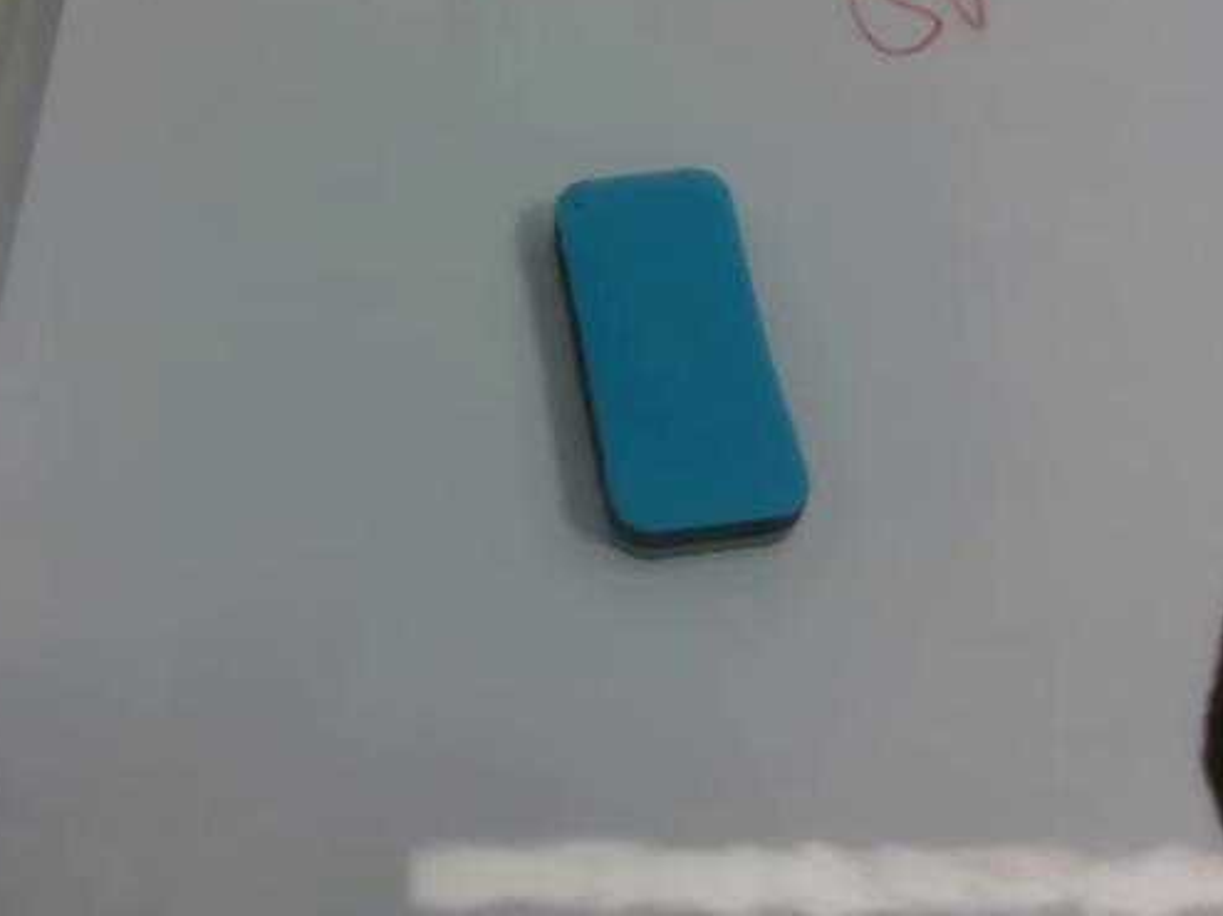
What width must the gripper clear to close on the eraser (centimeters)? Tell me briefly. Somewhere near 4.9 cm.
